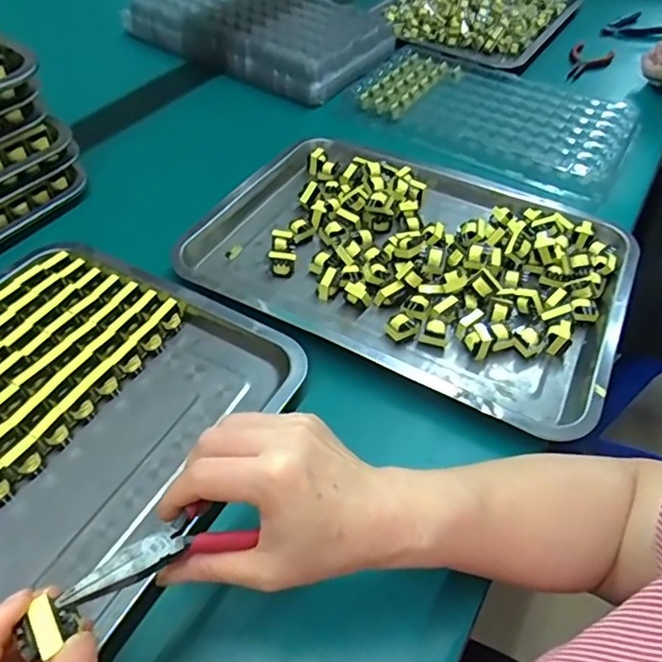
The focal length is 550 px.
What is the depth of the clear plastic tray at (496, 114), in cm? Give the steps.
Endpoints: (354, 87), (625, 155)
Real span ≈ 36.9 cm
Span in pixels = √((625 - 354)² + (155 - 87)²) = 279 px
Depth = focal length · real span / span in pixels = 550 · 36.9 / 279 = 72.7 cm
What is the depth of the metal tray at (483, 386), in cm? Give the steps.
Endpoints: (184, 236), (598, 421)
Real span ≈ 43.8 cm
Span in pixels = √((598 - 184)² + (421 - 236)²) = 453 px
Depth = focal length · real span / span in pixels = 550 · 43.8 / 453 = 53.2 cm
